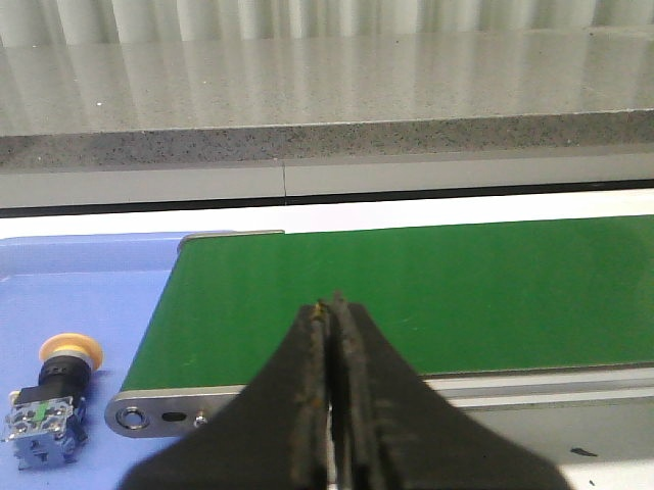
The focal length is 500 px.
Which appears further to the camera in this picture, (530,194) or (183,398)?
(530,194)

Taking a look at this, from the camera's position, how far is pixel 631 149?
56.8 cm

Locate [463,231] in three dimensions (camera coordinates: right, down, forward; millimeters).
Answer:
(100, 7, 369)

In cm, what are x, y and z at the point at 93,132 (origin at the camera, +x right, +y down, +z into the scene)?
(-24.2, -9.3, 52.0)

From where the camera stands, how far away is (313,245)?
1.179ft

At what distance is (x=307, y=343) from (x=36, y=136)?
20.62 inches

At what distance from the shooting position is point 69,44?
0.947 meters

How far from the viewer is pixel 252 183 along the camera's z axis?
0.561 metres

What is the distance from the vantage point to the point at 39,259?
45.3 centimetres

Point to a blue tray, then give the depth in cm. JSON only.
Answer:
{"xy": [83, 296], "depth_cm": 42.4}

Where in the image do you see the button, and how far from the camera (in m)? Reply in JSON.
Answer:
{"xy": [51, 399], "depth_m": 0.289}

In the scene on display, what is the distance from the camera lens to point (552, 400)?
0.258 m

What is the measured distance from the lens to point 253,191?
56.7 cm

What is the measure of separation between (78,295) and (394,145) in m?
0.338

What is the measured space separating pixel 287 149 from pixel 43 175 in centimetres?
26.2

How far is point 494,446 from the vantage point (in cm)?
6.3

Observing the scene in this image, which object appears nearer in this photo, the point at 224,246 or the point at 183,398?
the point at 183,398

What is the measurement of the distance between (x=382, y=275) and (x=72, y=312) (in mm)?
257

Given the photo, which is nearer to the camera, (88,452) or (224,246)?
(88,452)
